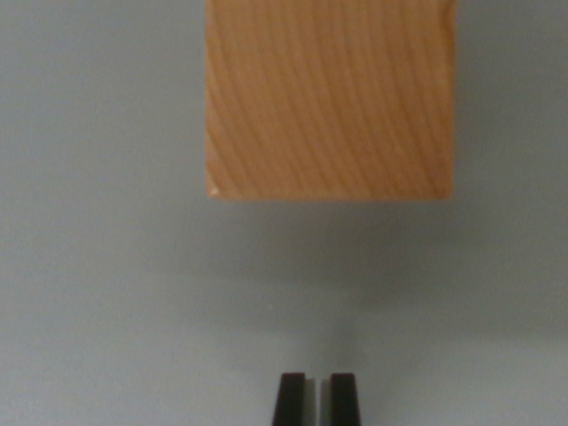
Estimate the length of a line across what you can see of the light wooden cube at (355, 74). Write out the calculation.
Actual size ≈ 4.4 cm
Edge pixels: (206, 73), (454, 75)
Apparent size = √((454 - 206)² + (75 - 73)²) = 248 px
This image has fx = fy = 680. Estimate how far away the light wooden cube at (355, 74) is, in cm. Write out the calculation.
Distance = focal length · actual size / apparent size = 680 · 4.4 / 248 = 12.1 cm
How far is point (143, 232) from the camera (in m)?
0.161
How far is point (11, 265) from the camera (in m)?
0.160
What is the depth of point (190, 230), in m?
0.161
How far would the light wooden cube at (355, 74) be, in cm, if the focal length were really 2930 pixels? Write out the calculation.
Distance = focal length · actual size / apparent size = 2930 · 4.4 / 248 = 52.0 cm
